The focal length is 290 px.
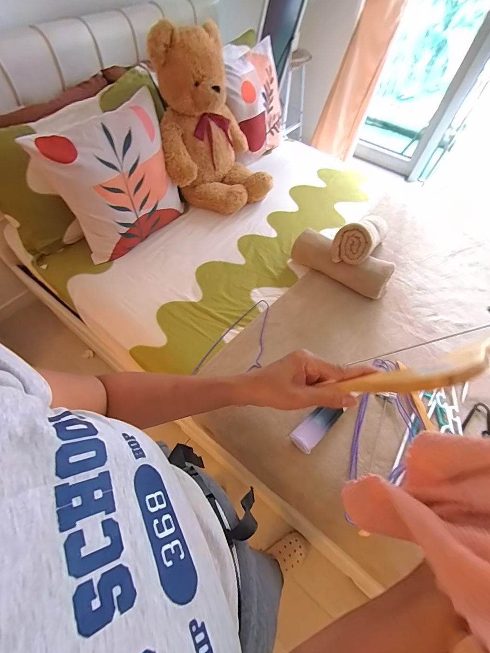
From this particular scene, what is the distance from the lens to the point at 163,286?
36.24 inches

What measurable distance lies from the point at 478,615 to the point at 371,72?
211.1cm

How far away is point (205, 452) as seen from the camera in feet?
3.572

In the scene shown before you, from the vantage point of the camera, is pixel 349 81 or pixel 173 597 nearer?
pixel 173 597

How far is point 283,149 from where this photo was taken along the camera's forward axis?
138.1cm

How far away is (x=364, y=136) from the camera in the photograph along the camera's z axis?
217.2 cm

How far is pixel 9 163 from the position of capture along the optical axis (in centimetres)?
75.3

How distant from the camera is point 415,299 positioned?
942mm

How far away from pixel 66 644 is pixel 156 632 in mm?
49

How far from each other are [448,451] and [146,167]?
101.2 cm

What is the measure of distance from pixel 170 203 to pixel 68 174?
0.328 metres

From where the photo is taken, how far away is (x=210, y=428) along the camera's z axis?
30.88 inches

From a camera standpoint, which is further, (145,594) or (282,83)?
(282,83)

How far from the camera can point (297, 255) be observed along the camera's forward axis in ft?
3.195

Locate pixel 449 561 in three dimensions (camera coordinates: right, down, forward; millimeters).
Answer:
(147, 169, 214)

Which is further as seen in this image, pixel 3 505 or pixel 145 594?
pixel 145 594

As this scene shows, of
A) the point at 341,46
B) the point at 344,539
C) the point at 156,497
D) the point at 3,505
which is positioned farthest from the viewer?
the point at 341,46

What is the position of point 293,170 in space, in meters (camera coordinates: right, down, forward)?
(0.228, -0.737, 1.336)

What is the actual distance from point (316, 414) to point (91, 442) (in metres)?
0.588

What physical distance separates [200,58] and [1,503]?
1.101m

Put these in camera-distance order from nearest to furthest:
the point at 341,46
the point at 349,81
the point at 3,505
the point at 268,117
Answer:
the point at 3,505
the point at 268,117
the point at 349,81
the point at 341,46

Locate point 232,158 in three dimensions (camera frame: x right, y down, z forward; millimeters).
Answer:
(-50, -681, 1138)

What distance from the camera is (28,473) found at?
163 mm
